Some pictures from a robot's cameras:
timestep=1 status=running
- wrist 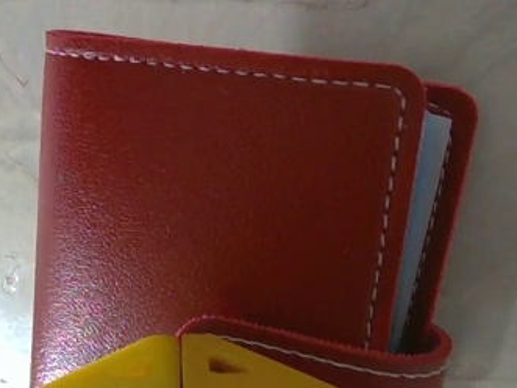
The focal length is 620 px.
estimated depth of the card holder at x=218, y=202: 10.1 cm
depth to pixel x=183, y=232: 10.5 cm
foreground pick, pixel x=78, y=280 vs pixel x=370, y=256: pixel x=370, y=256
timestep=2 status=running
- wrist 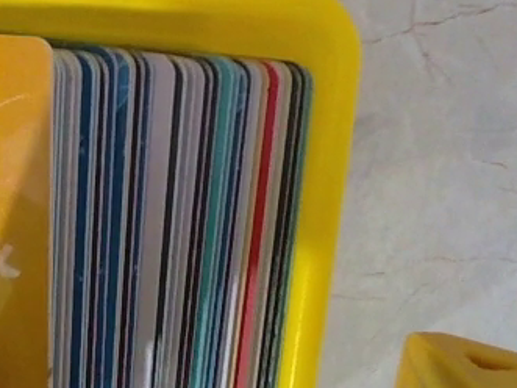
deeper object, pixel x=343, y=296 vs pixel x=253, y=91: pixel x=343, y=296
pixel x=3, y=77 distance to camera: 7.3 cm
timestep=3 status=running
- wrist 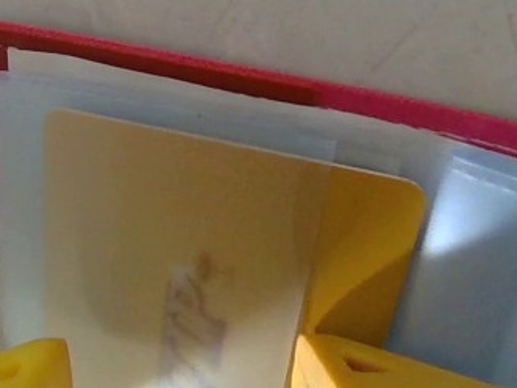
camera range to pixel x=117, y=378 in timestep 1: 7.8 cm
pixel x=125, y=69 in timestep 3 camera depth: 8.8 cm
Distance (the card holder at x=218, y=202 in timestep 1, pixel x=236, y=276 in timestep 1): 1.3 cm
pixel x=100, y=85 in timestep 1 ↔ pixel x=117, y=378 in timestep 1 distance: 5.1 cm
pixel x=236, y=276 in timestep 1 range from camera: 10.3 cm
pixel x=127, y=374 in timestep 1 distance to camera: 8.0 cm
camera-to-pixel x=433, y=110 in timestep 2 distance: 14.9 cm
